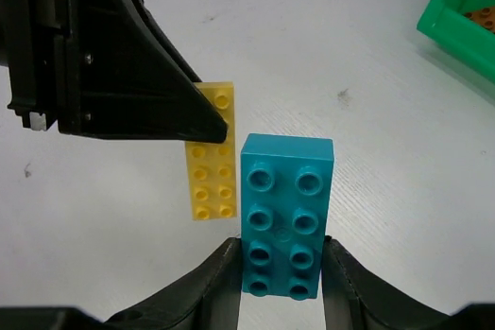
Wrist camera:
Edge to edge, how wide is the light blue brick seen at (287, 169) (cm)? 3.1
Estimate the camera's range to the light blue brick seen at (287, 169). (Unit: cm) 12.7
how long is the thing, the light blue brick seen at (287, 169)
(Unit: cm) 6.2
